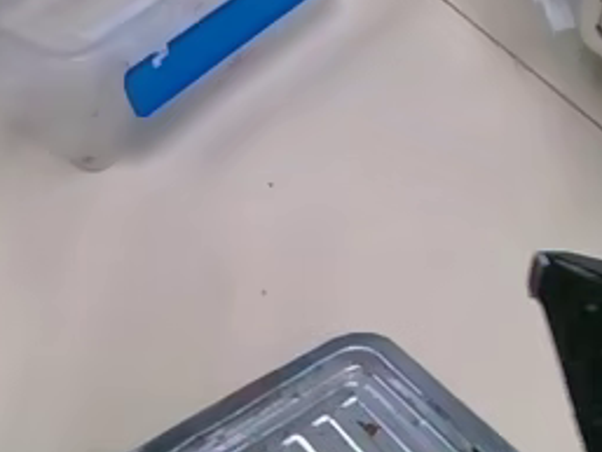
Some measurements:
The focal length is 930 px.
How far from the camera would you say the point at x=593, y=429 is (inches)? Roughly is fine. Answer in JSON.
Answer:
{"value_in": 4}
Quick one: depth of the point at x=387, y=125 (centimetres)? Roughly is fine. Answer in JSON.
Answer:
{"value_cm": 38}
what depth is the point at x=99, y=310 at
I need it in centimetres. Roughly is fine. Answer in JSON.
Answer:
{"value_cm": 31}
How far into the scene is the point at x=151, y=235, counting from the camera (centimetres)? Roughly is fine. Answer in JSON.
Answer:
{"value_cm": 34}
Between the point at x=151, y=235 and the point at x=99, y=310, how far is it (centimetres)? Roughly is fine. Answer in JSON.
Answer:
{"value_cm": 4}
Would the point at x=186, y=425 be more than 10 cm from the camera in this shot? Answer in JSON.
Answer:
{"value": true}
